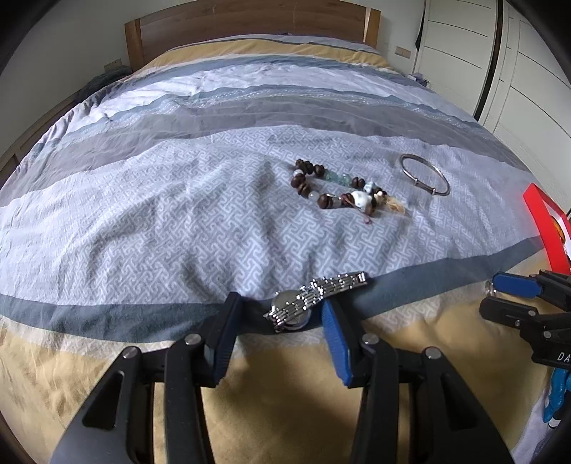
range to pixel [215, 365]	6.6 centimetres
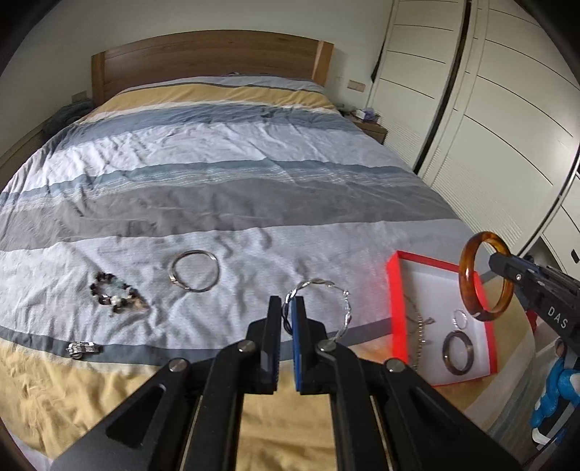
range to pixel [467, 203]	95.9 centimetres
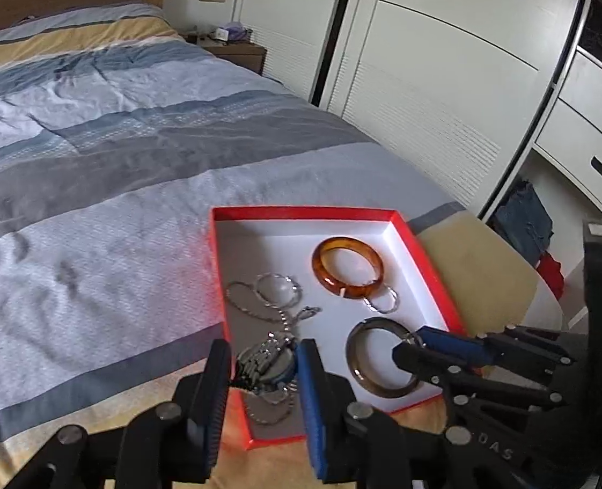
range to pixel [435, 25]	92.4 centimetres
